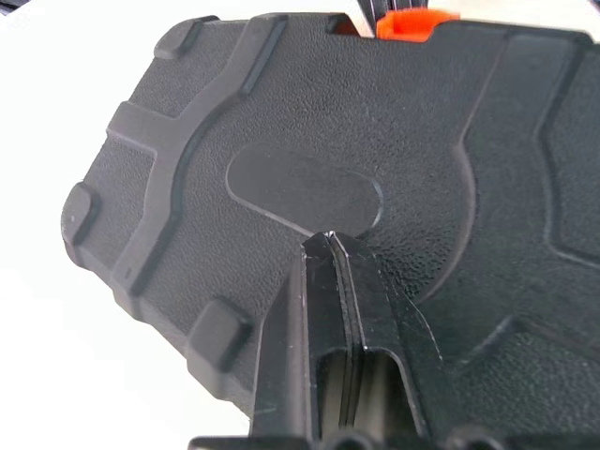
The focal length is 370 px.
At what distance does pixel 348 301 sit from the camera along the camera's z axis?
0.068 m

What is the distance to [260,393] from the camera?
0.056 m

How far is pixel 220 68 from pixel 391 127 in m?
0.082

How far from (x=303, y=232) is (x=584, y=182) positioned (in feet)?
0.239

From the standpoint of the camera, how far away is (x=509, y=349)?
0.271 feet

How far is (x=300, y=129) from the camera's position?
0.417 ft

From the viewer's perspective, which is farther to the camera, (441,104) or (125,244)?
(125,244)

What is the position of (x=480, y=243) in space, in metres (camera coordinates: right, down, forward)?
(0.044, 0.004, 0.091)

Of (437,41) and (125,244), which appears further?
(125,244)

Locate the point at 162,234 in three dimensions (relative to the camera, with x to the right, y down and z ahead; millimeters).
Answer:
(-52, 3, 138)

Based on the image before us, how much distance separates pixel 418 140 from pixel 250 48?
83 mm

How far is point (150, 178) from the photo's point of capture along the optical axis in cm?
15.3

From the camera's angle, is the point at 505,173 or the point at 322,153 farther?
the point at 322,153

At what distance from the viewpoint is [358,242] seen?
0.091m

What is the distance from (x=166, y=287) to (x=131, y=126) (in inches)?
3.32

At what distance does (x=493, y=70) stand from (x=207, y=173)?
0.324 ft

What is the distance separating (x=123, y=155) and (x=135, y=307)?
0.239 feet

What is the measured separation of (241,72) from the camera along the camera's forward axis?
5.77 inches

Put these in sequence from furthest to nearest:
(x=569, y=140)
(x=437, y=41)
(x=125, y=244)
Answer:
(x=125, y=244) > (x=437, y=41) > (x=569, y=140)

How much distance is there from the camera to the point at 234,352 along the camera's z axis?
4.30 inches

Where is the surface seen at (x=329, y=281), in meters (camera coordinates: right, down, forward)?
(0.006, 0.011, 0.073)

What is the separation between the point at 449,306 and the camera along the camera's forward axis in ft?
0.293

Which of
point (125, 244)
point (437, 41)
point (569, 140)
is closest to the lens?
point (569, 140)
